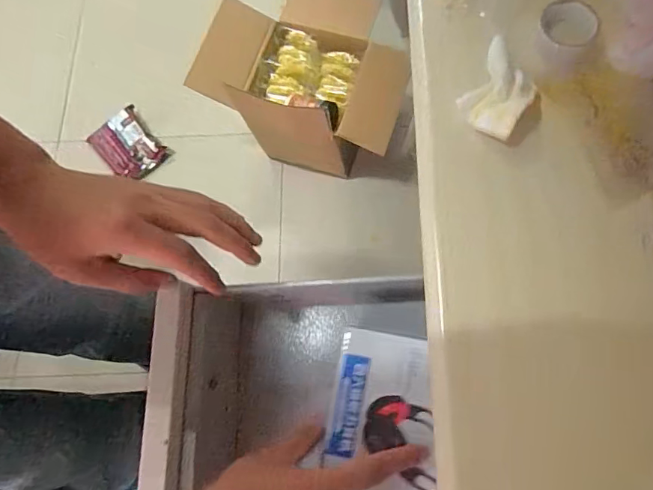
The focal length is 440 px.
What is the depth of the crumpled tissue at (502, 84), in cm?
30.8
